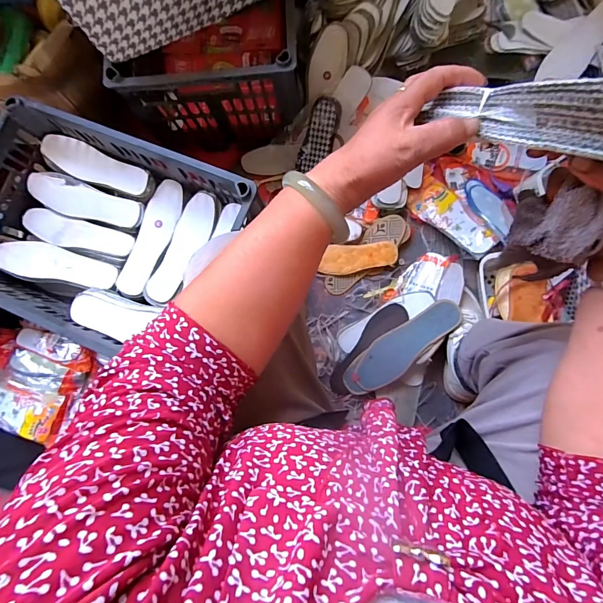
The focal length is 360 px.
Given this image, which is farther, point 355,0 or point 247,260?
point 355,0

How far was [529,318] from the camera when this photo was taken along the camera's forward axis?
0.73 metres

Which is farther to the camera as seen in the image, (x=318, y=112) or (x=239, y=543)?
(x=318, y=112)

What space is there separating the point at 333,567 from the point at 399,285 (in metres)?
0.68

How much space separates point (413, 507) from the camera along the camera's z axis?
236 millimetres

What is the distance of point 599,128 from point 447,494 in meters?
0.25

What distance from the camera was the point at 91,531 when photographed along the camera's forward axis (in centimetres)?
16.7

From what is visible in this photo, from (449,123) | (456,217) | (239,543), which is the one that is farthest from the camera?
(456,217)

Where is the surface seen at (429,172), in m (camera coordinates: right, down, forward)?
(0.294, -0.299, 0.828)

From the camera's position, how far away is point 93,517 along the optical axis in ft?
0.57

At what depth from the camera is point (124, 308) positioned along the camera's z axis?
2.058 ft

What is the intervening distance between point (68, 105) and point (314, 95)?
0.50 metres

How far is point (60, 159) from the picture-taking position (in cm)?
70.2

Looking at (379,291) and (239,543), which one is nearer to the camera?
(239,543)

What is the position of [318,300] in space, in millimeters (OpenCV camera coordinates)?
(39, -4, 822)

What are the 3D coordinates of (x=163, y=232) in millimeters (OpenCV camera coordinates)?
(-268, -135, 689)

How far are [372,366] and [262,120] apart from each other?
58.4 cm

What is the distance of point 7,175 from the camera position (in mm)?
661

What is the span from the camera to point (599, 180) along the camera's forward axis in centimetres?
24.8

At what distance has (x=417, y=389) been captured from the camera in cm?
78.7

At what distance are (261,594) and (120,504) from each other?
8.1 centimetres

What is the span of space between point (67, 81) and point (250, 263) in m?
0.72

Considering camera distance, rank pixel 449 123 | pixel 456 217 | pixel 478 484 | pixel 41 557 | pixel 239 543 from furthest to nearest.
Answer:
pixel 456 217
pixel 478 484
pixel 449 123
pixel 239 543
pixel 41 557
